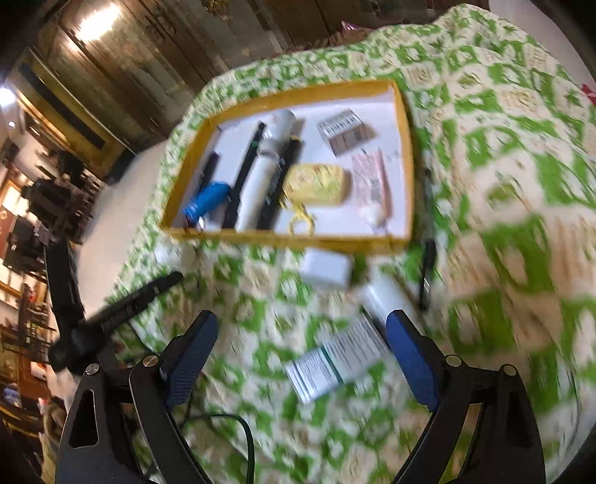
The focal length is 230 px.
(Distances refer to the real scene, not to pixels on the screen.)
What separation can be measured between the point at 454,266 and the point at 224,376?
232 mm

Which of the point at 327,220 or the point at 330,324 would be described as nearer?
the point at 330,324

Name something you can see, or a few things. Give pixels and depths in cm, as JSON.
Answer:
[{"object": "leaflet box", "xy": [335, 365], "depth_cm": 14.7}]

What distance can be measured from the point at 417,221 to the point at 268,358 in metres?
0.193

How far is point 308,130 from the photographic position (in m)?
0.285

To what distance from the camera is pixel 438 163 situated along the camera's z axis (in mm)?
169

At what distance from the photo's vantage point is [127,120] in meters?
1.482

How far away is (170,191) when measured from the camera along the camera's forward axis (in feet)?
0.972

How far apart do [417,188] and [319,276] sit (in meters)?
0.139

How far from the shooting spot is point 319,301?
0.210 meters

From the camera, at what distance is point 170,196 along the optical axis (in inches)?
11.59

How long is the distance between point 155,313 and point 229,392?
0.545 ft

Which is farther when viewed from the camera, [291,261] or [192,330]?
[291,261]

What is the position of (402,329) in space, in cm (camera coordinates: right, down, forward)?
(4.6, 3.4, 9.1)

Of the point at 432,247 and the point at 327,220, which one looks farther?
the point at 327,220

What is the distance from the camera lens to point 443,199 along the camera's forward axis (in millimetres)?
173

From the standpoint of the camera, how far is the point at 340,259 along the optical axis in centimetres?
17.9

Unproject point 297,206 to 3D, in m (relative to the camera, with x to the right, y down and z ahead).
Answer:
(-0.003, -0.049, 0.248)
